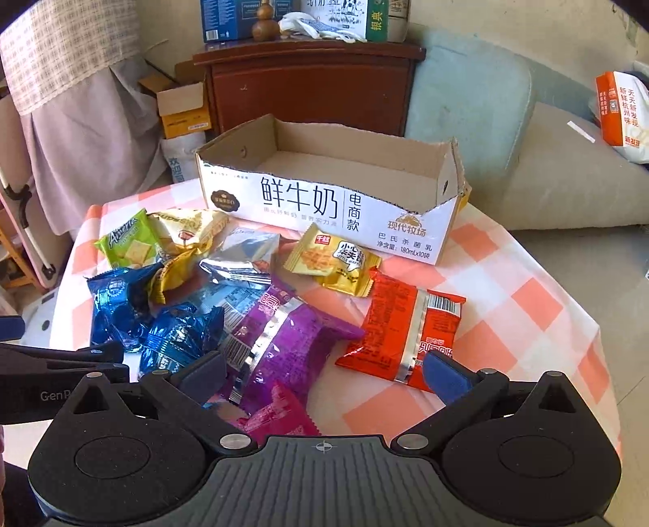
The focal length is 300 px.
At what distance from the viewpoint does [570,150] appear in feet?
1.603

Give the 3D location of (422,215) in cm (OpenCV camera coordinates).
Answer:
(8.8, -5.9, 26.3)

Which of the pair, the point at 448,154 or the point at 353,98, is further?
the point at 353,98

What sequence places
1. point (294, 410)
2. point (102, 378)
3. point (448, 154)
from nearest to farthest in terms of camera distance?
point (102, 378), point (294, 410), point (448, 154)

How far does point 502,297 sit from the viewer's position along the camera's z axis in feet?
0.939

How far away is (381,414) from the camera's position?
214mm

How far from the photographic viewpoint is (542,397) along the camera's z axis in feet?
0.207

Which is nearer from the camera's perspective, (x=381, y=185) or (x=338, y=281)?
(x=338, y=281)

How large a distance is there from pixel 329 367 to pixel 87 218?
42.3 cm

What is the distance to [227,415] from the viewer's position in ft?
0.684

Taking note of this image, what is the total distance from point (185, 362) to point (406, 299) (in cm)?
17.6

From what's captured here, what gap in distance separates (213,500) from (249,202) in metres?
0.319

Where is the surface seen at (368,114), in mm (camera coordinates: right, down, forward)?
(100, -387, 626)

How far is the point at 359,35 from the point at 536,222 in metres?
0.588

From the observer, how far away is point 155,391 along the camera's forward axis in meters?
0.072

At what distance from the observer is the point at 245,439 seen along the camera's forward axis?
0.057 m

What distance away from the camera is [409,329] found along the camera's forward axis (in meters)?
0.228

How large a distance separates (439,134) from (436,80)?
0.123m

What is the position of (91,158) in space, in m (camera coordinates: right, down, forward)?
(-0.548, -0.287, 0.510)

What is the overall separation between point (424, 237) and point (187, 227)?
241mm

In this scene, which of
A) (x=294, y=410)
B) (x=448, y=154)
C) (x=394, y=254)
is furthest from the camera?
(x=448, y=154)

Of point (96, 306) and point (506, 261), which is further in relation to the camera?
point (506, 261)

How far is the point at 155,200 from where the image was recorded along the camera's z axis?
1.265 ft
